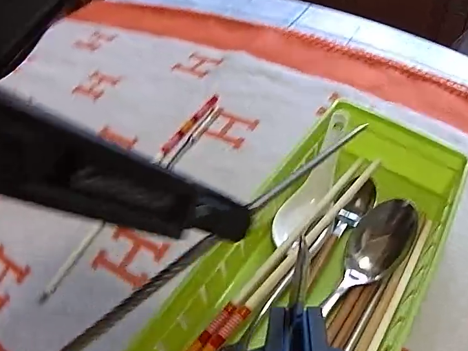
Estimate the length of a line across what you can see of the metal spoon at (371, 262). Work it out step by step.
True size ≈ 3.2 cm
Endpoints: (346, 246), (388, 273)
Apparent size = √((388 − 346)² + (273 − 246)²) = 50 px
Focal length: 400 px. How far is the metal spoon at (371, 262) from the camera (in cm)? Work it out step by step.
Depth = focal length × true size / apparent size = 400 × 3.2 / 50 = 25.6 cm
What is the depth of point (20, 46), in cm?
6.4
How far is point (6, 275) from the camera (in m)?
0.235
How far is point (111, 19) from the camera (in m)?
0.485
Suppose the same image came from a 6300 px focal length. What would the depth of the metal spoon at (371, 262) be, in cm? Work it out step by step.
Depth = focal length × true size / apparent size = 6300 × 3.2 / 50 = 403.2 cm
